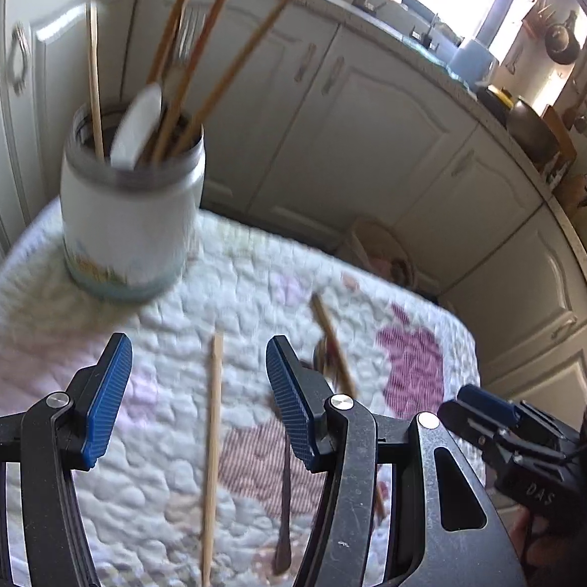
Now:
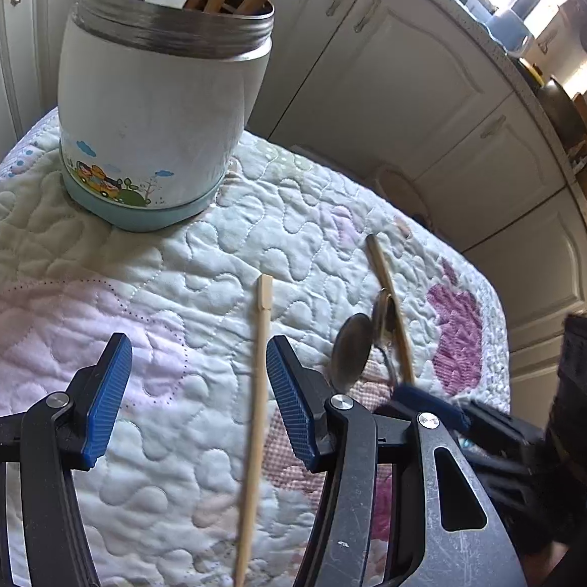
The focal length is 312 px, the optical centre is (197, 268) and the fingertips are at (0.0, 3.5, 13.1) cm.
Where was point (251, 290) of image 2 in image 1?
[207, 344]
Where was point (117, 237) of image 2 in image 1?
[107, 306]
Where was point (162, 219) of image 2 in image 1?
[139, 293]
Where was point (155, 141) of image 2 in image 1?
[128, 245]
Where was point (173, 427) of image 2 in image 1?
[148, 442]
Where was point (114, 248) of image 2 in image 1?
[105, 314]
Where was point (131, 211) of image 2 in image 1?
[116, 288]
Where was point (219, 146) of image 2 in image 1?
[175, 244]
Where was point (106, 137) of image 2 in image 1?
[95, 242]
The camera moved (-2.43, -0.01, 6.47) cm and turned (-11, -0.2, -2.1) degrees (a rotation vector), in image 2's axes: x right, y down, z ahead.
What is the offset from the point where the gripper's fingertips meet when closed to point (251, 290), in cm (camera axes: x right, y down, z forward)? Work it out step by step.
Match in image 1: (207, 344)
Lens distortion: small
Without the rotation = (207, 344) rotated by (11, 0.2, 2.1) degrees = (206, 283)
Parallax in x = 206 - 251 = -45 px
Pixels from centre = 206 - 197 = 9 px
Depth = (focal length × move right - pixels from centre × move ahead) / parallax = (312 × (-2.43) - 9 × 6.47) / (-45) = (-758.16 - 58.23) / (-45) = -816.39 / (-45) = 18.1 cm
Right of the camera = (x - centre x) × depth / focal length = (251 - 197) × 18.1 / 312 = 3.1 cm
Down from the camera = (y - centre y) × depth / focal length = (290 - 268) × 18.1 / 312 = 1.3 cm
Offset = (right, down, depth) - fingertips = (3.1, 1.3, 18.1) - (0.0, 3.5, 13.1) = (3.1, -2.2, 5.0) cm
Between the fingers? no
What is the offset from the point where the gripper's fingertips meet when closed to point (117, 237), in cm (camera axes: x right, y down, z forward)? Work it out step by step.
Match in image 1: (107, 306)
Lens distortion: small
Without the rotation = (107, 306) rotated by (11, 0.2, 2.1) degrees = (108, 243)
Parallax in x = 108 - 117 = -9 px, too small to triangulate
Depth by eye ≈ 17.5 cm
Right of the camera = (x - centre x) × depth / focal length = (117 - 197) × 17.5 / 312 = -4.5 cm
Down from the camera = (y - centre y) × depth / focal length = (237 - 268) × 17.5 / 312 = -1.7 cm
Offset = (right, down, depth) - fingertips = (-4.5, -1.7, 17.5) - (0.0, 3.5, 13.1) = (-4.5, -5.2, 4.4) cm
Between the fingers? no
